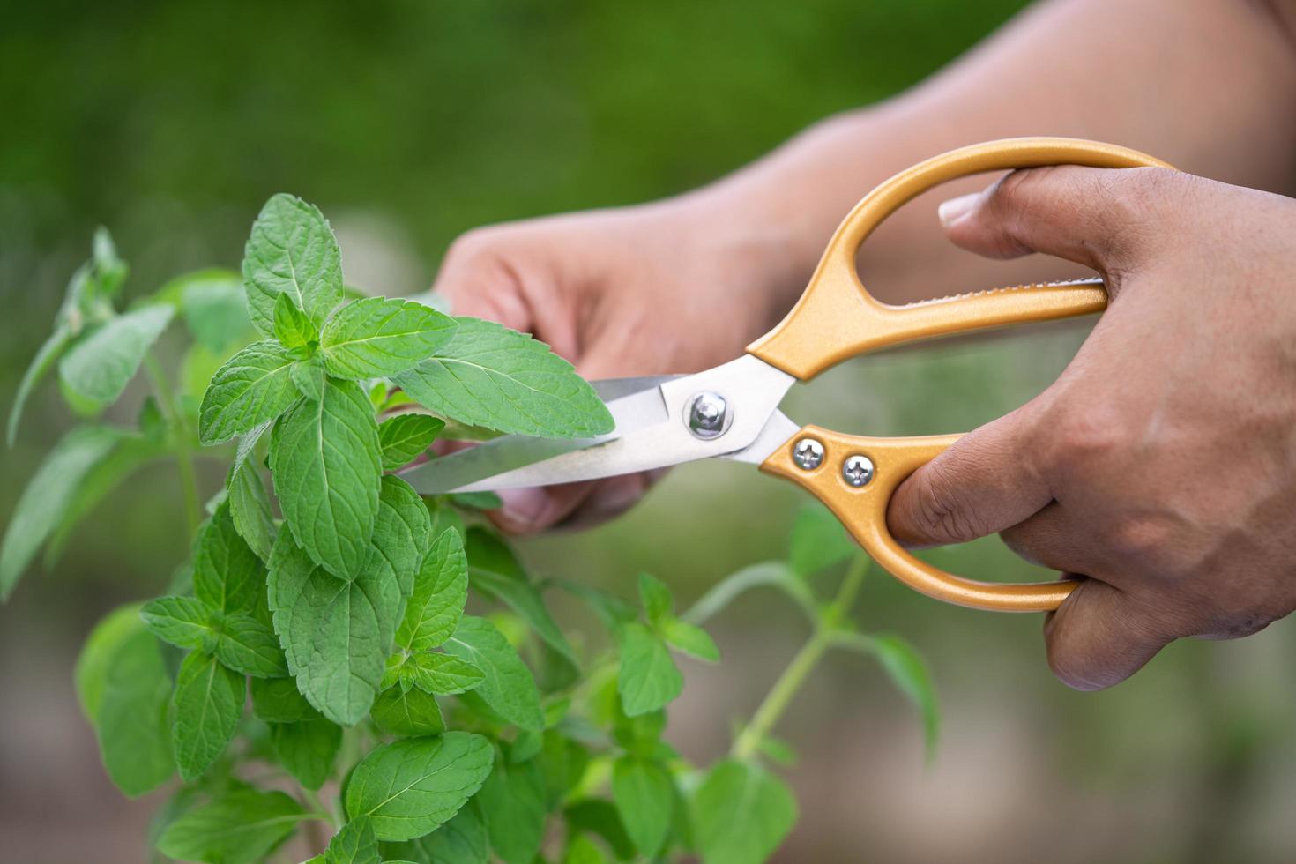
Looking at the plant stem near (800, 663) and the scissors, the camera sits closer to the scissors.
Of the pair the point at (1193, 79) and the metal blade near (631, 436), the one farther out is the point at (1193, 79).
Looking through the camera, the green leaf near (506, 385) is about 295 mm away.
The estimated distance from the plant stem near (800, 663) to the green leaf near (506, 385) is 156 mm.
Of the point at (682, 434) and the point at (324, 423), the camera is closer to the point at (324, 423).
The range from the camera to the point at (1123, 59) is 465 mm.
